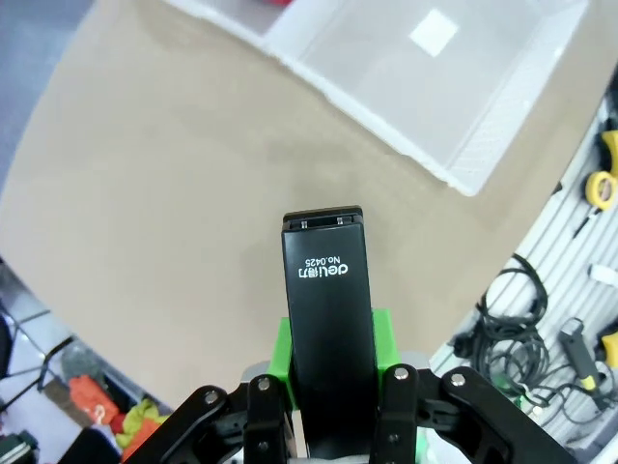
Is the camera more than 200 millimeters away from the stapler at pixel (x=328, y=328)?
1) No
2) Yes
1
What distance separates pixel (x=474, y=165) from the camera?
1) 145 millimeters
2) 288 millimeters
2
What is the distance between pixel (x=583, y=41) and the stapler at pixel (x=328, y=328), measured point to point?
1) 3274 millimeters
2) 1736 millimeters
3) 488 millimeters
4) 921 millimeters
3
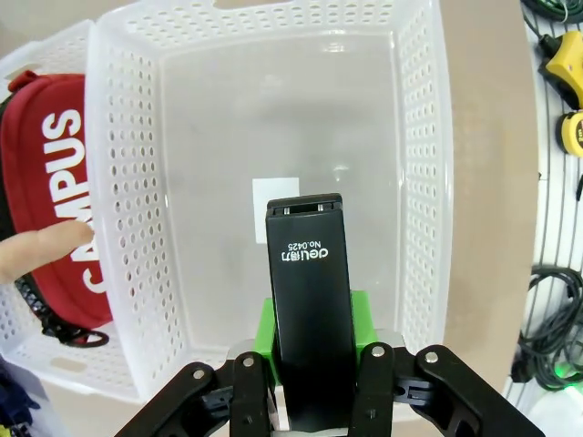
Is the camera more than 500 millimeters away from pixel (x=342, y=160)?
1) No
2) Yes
1
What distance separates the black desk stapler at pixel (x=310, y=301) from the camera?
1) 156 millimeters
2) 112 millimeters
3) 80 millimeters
2
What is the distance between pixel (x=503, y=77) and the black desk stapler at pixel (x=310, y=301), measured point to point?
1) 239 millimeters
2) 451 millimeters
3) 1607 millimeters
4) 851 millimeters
1
